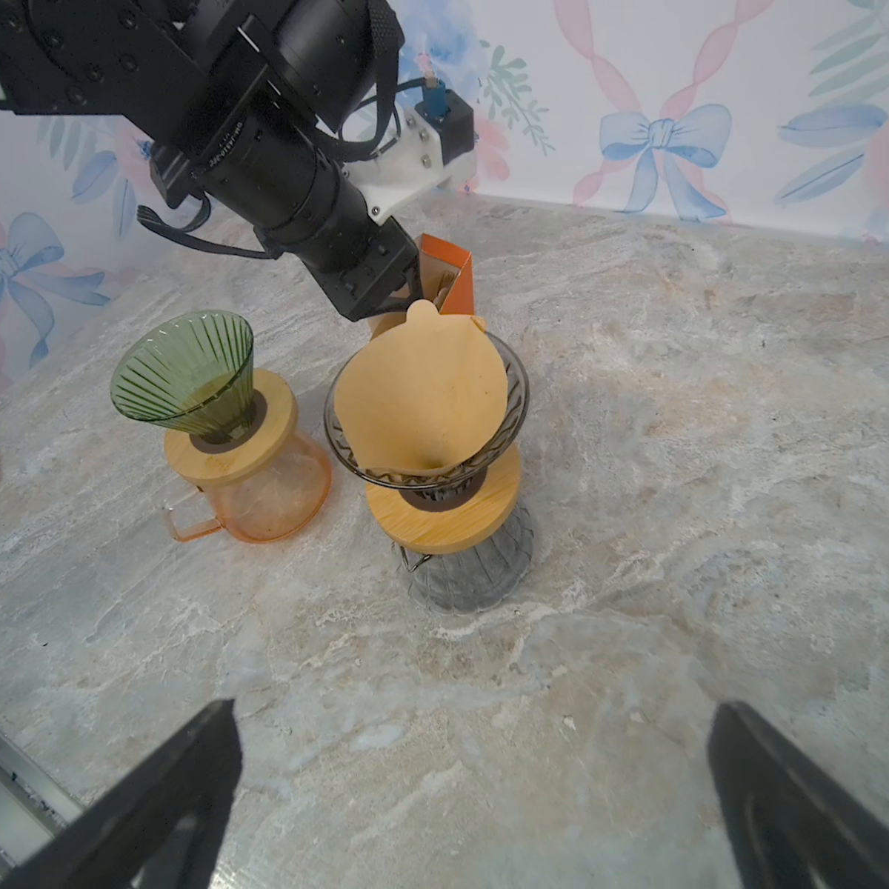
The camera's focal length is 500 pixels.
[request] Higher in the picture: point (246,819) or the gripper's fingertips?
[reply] the gripper's fingertips
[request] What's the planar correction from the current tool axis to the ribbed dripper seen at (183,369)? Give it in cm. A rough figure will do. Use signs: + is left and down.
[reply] 22, 3
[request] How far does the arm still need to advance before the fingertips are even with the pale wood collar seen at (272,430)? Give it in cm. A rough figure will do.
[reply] 27
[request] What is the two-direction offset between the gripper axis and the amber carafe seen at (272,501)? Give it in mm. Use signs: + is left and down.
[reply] 157, 127
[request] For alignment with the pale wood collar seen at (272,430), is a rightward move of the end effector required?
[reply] no
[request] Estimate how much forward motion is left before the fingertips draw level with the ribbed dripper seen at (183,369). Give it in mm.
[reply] 298
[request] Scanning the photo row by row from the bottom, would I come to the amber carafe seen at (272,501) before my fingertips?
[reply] no
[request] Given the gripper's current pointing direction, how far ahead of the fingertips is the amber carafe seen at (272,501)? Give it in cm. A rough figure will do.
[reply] 27
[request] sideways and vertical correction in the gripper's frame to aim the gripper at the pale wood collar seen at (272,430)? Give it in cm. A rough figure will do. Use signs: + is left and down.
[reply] 15, 7
